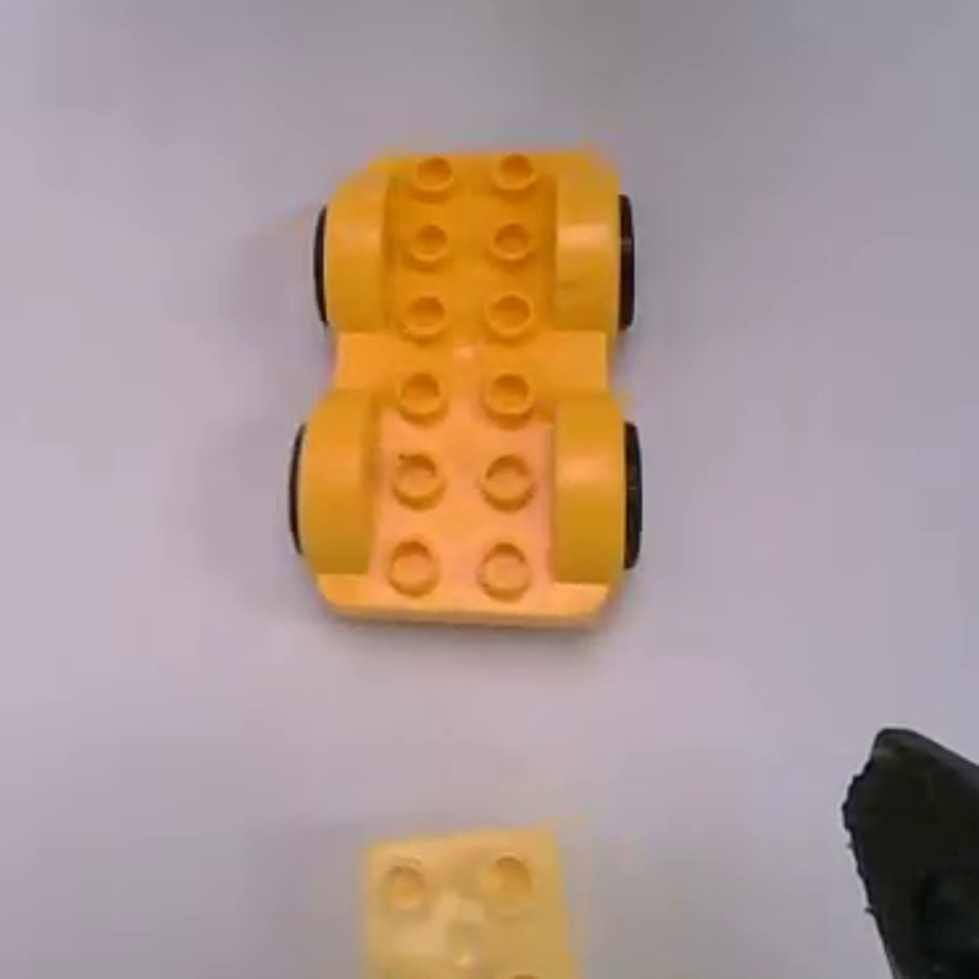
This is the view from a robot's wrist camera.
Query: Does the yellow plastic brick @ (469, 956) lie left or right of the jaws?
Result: I'm going with right.
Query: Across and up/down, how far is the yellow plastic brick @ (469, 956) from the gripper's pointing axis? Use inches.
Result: To center the yellow plastic brick @ (469, 956) on the tool axis, the gripper moves 0.7 inches right and 2.7 inches down.
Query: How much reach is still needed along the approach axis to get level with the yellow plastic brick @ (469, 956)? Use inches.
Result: The yellow plastic brick @ (469, 956) is 1.3 inches ahead.
